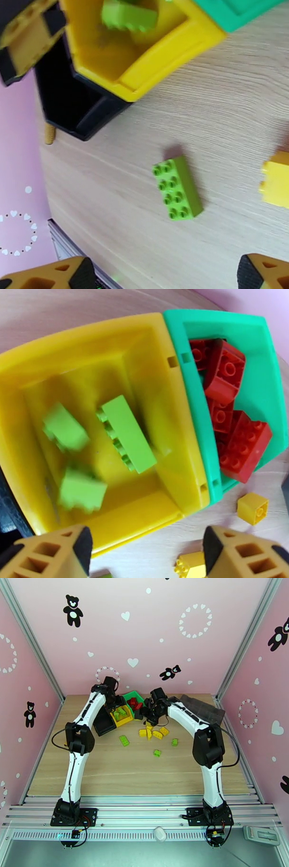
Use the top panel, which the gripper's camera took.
| forward gap from the jaw tips along the gripper's axis to the loose green brick at column 177, row 188 (cm) | 13.6 |
| L/R of the loose green brick at column 177, row 188 w.r.t. gripper | right |
